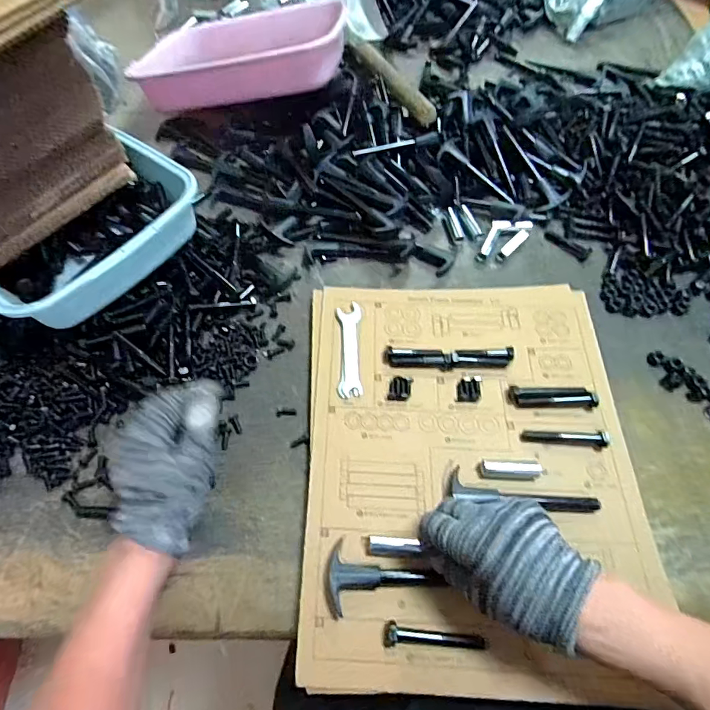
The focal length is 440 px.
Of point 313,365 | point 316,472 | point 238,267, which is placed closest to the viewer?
point 316,472

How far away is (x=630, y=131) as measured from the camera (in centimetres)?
61.2

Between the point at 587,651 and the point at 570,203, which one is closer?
the point at 587,651

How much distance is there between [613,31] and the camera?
0.844m

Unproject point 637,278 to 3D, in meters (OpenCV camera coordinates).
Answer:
(0.337, -0.091, 0.545)

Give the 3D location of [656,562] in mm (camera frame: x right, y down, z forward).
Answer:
(255, 177, 390)

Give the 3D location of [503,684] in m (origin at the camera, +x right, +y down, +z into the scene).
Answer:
(0.111, 0.249, 0.340)

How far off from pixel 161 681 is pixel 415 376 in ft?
3.072

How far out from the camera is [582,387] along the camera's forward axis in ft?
1.524

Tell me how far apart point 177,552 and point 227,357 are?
0.215 m

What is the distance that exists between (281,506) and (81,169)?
1.291 ft

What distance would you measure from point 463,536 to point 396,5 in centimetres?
96.9

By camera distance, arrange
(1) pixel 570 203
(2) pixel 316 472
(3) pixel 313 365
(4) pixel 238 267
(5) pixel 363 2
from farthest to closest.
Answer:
1. (5) pixel 363 2
2. (1) pixel 570 203
3. (4) pixel 238 267
4. (3) pixel 313 365
5. (2) pixel 316 472

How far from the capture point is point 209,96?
655 mm

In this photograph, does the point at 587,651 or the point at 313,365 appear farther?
the point at 313,365

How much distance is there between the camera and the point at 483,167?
62.2 cm

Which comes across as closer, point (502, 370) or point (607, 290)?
point (502, 370)

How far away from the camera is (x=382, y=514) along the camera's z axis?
399mm

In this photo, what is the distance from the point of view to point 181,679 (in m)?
0.929

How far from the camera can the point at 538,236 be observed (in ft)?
1.953

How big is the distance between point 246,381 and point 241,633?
9.16 inches

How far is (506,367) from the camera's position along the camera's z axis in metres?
0.474

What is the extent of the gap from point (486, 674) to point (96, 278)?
1.547ft
